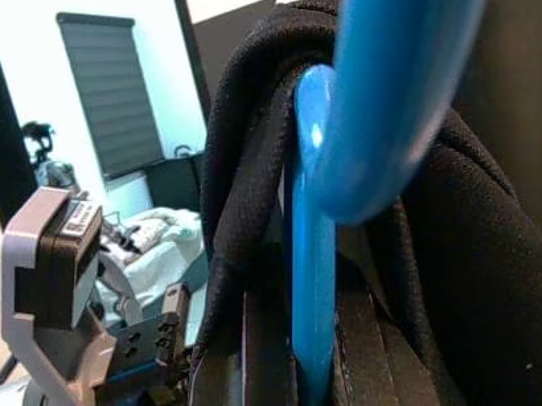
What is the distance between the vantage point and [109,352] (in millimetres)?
215

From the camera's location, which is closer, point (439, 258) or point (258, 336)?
point (258, 336)

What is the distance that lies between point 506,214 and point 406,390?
47 mm

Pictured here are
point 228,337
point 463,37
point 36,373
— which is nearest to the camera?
point 463,37

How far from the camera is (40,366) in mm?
195

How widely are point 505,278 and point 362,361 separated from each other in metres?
0.043

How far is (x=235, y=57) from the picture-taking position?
9.2 cm

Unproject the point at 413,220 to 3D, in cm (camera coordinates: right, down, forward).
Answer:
(2.7, 0.3, 10.2)

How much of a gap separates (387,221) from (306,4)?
46 mm

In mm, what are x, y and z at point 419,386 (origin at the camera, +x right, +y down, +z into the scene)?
(19, 23, 69)

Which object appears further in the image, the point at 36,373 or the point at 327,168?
the point at 36,373

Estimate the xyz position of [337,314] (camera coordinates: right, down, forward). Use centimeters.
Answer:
(0.9, 1.6, 7.7)

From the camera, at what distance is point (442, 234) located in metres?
0.100

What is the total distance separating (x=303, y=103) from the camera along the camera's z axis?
0.227 ft

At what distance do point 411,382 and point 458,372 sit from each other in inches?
1.71

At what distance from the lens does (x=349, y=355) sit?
7.1 cm

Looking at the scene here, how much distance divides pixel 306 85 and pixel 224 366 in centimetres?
3.9

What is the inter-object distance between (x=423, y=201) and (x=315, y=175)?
0.138ft

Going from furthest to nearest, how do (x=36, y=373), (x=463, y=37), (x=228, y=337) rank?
(x=36, y=373), (x=228, y=337), (x=463, y=37)

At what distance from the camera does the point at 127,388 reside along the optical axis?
0.674 feet

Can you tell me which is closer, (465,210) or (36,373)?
(465,210)

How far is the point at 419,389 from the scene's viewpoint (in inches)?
2.69

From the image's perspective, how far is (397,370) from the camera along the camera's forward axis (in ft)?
0.230
